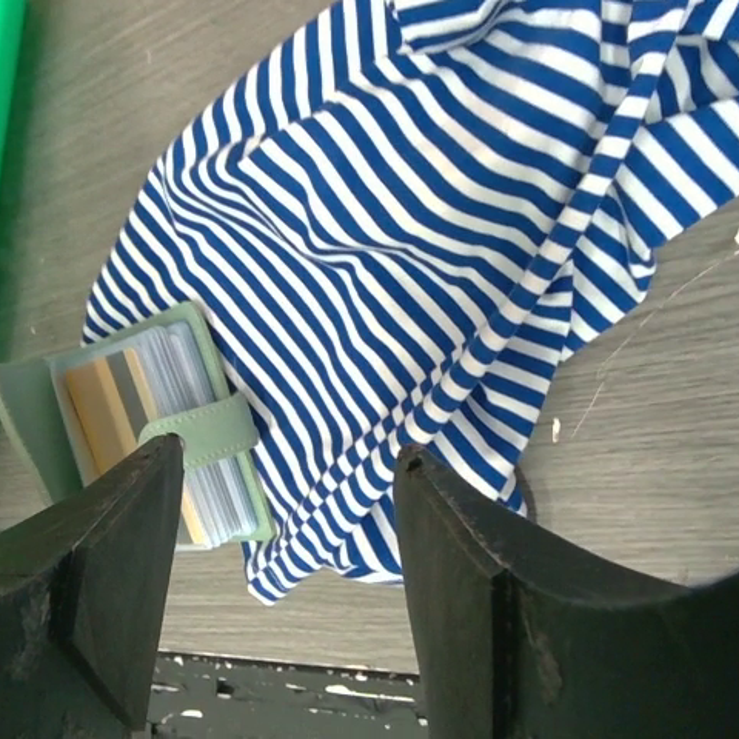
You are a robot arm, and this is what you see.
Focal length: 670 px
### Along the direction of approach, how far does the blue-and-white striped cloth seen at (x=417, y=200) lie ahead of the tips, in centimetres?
Around 9.4 centimetres.

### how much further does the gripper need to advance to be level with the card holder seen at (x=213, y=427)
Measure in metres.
Around 0.069 metres.

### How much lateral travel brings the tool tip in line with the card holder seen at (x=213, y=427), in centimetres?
3.0 centimetres left.

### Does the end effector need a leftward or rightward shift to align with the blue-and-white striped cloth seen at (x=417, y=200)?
Right.

